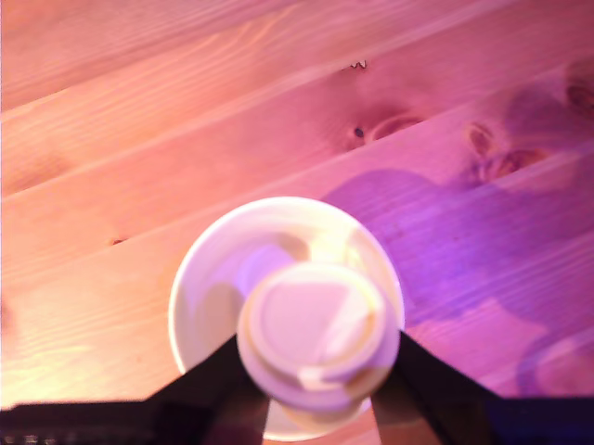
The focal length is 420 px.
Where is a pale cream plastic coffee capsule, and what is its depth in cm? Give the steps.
Location: (318, 337)
Opposite edges: (262, 280), (372, 391)
Span in the image = √((372 − 262)² + (391 − 280)²) = 156 px
Real span ≈ 3.2 cm
Depth = focal length × real span ÷ span in the image = 420 × 3.2 ÷ 156 = 8.6 cm
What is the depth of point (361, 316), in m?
0.085
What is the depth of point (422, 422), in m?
0.074
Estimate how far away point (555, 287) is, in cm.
22.4
